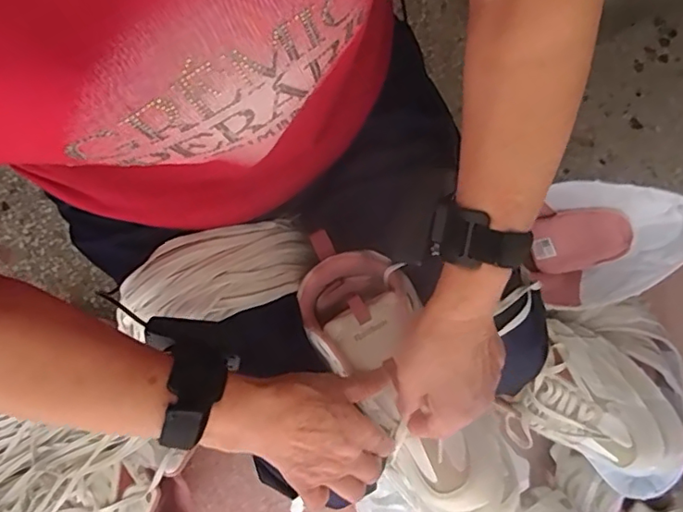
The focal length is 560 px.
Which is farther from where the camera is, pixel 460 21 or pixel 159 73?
pixel 460 21

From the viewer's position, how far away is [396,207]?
51.4cm

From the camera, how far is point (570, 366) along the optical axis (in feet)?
2.135

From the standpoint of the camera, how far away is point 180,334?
15.59 inches

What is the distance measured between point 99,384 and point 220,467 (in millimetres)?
622

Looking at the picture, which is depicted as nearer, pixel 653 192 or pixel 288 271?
pixel 288 271

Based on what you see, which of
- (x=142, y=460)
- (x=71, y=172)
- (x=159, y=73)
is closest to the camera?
(x=159, y=73)

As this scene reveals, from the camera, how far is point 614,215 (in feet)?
2.097

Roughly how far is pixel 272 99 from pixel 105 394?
0.646 ft

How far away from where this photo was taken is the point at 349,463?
1.366 ft

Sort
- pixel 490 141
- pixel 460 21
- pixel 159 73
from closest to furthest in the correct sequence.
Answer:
pixel 159 73 → pixel 490 141 → pixel 460 21

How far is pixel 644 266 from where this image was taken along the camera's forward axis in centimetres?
64.1

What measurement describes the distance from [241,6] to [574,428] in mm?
594

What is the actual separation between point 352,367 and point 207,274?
0.141 metres

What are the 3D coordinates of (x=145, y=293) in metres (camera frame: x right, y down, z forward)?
(-0.162, 0.031, 0.467)

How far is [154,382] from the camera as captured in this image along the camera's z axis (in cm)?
34.3

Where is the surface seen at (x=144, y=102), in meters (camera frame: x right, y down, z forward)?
(-0.083, -0.065, 0.237)

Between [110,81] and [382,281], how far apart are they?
332 mm

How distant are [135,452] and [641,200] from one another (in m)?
0.710

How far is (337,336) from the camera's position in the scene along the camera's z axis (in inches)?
18.31

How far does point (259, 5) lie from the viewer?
0.229 meters

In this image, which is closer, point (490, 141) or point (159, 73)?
point (159, 73)

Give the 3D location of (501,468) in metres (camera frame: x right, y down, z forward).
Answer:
(0.141, 0.188, 0.498)
